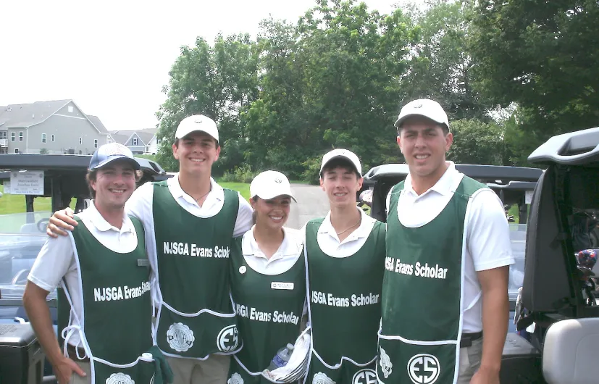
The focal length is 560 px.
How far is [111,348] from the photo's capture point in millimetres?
2922

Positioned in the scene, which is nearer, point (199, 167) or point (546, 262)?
point (546, 262)

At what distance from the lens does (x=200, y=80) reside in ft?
174

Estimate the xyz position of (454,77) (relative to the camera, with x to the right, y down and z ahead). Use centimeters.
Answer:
(1204, -892, 4344)

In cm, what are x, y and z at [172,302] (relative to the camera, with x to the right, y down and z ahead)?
(-75, 65, 329)

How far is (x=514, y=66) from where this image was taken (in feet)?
62.5

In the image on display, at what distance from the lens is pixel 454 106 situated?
41469 millimetres

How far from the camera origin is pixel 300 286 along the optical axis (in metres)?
3.21

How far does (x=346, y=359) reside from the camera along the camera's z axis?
10.1ft

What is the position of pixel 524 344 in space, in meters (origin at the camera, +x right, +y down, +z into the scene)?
(1.16, 0.79, 2.89)

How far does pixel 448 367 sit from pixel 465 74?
141 feet

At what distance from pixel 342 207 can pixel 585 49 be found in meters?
16.4

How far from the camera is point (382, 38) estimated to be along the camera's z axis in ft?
125

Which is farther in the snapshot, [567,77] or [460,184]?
[567,77]

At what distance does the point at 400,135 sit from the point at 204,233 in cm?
128

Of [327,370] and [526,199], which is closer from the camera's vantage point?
[327,370]

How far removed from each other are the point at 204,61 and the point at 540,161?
173 feet

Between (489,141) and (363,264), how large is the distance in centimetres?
2780

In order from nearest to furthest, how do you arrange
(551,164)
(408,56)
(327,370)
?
(551,164) < (327,370) < (408,56)

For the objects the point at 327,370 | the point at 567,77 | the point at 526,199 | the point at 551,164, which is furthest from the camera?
the point at 567,77

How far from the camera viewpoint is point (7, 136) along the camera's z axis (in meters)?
65.6

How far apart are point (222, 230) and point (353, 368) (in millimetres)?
1095

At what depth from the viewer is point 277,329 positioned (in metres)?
3.18
